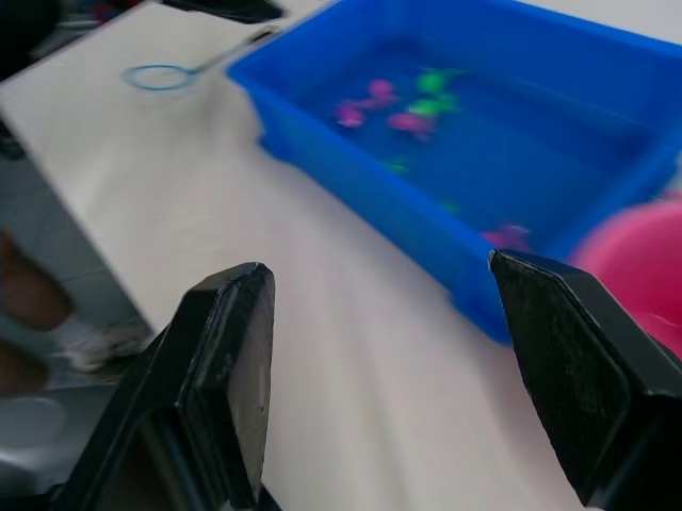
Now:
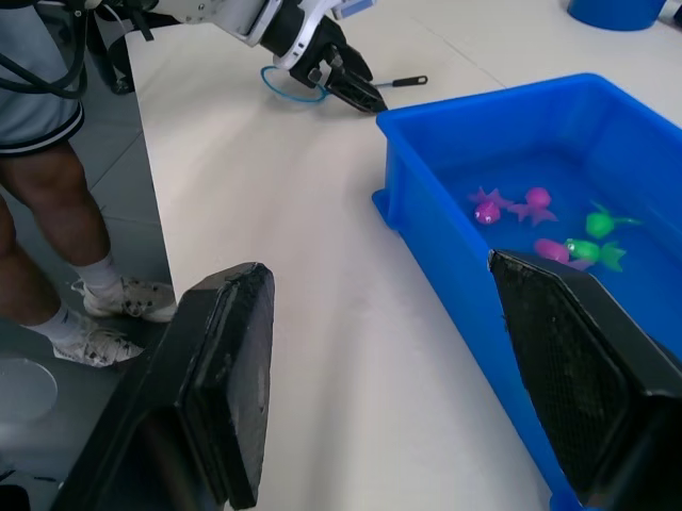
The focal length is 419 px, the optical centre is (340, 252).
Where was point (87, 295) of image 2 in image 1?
[73, 356]
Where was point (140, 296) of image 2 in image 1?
[123, 335]
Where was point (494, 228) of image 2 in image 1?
[355, 124]
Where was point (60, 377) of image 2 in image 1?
[63, 399]
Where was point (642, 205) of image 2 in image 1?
[461, 59]
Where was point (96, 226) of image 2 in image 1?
[48, 288]
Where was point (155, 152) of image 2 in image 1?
[58, 184]
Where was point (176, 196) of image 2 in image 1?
[91, 211]
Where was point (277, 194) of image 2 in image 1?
[176, 174]
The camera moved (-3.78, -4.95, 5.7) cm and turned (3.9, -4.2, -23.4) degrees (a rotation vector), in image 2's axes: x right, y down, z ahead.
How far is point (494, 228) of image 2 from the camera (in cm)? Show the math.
Same point in image 1: (355, 124)
Lens distortion: small
Corrected for the turn = (355, 124) rotated by (-3.9, 4.2, 23.4) degrees = (428, 175)
Parallax in x = 428 - 494 = -66 px
Pixels from centre = 428 - 340 = 88 px
Depth = (focal length × move right - pixels from centre × move ahead) / parallax = (419 × (-3.78) - 88 × 5.7) / (-66) = (-1583.82 - 501.6) / (-66) = -2085.42 / (-66) = 31.6 cm
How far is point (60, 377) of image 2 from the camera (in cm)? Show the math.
Same point in image 1: (63, 399)
Lens distortion: small
Corrected for the turn = (63, 399) rotated by (-3.9, 4.2, 23.4) degrees = (61, 309)
Parallax in y = 309 - 377 = -68 px
Pixels from centre = 309 - 252 = 57 px
Depth = (focal length × move down - pixels from centre × move ahead) / parallax = (419 × (-4.95) - 57 × 5.7) / (-68) = (-2074.05 - 324.9) / (-68) = -2398.95 / (-68) = 35.3 cm
